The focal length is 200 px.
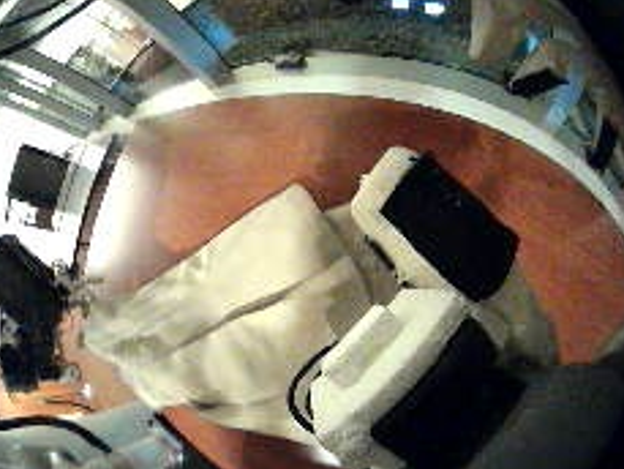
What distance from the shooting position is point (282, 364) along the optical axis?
17.6cm

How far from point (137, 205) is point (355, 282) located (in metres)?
0.478

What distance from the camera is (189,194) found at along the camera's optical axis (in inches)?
12.22

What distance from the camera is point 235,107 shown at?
32.9 cm

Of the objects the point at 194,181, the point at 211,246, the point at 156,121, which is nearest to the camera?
the point at 211,246

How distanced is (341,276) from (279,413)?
5.91 inches

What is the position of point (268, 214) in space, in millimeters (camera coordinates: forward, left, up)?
(233, 50, 24)

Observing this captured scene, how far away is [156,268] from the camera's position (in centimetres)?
29.9

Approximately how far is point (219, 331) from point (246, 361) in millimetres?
50

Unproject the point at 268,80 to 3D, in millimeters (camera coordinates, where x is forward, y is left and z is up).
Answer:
(772, 166, 681)

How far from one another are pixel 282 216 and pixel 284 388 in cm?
17.7

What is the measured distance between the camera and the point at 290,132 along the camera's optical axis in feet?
0.912

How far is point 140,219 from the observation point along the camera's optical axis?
34.7cm

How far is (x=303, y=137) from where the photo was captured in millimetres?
269

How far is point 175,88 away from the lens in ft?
3.530

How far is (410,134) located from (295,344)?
0.883ft

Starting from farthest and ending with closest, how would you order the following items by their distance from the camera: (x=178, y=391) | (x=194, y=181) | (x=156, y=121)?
(x=156, y=121) > (x=194, y=181) > (x=178, y=391)

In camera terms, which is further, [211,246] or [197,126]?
[197,126]

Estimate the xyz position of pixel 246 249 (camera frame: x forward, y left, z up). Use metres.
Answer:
(0.233, 0.077, -0.017)

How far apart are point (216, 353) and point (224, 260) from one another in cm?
11.2

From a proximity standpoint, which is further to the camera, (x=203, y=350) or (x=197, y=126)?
(x=197, y=126)

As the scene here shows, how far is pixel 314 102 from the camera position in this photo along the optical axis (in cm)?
27.9

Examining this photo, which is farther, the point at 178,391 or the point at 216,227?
the point at 216,227
